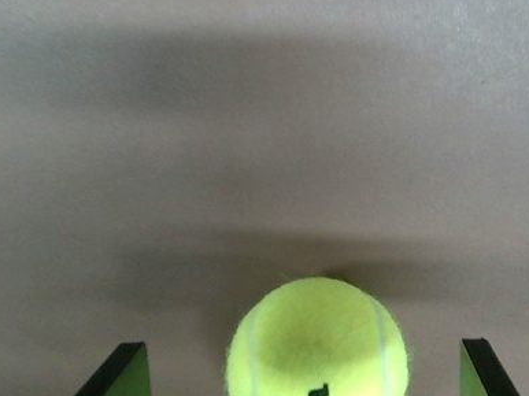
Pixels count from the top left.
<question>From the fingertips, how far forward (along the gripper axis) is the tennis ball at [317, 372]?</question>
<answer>0.4 inches</answer>
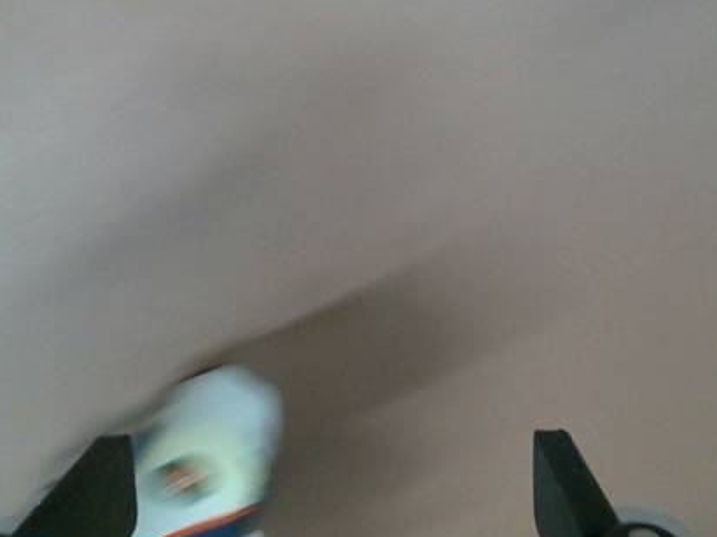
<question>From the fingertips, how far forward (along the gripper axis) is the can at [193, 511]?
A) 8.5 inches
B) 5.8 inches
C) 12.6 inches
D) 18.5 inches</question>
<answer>B</answer>
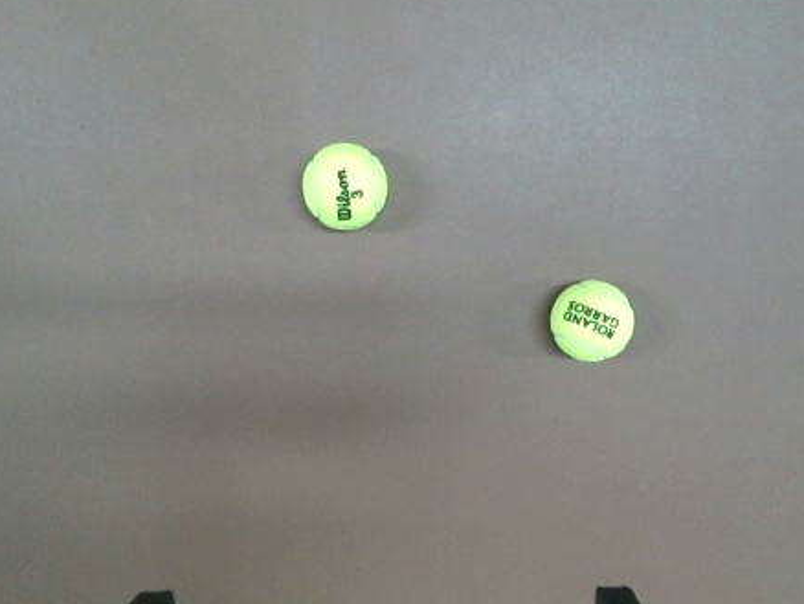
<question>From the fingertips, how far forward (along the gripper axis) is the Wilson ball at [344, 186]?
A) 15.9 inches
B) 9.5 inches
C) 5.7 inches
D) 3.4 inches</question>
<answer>A</answer>
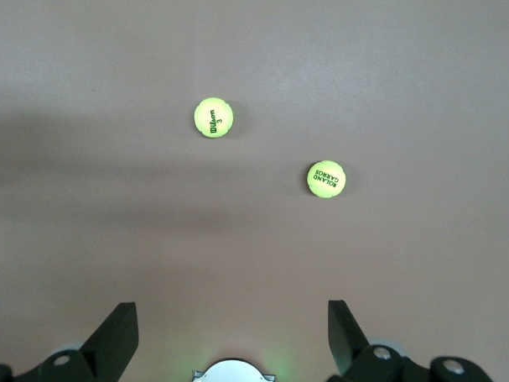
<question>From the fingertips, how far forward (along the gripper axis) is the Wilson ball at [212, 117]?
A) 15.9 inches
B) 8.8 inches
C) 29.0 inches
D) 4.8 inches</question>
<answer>A</answer>
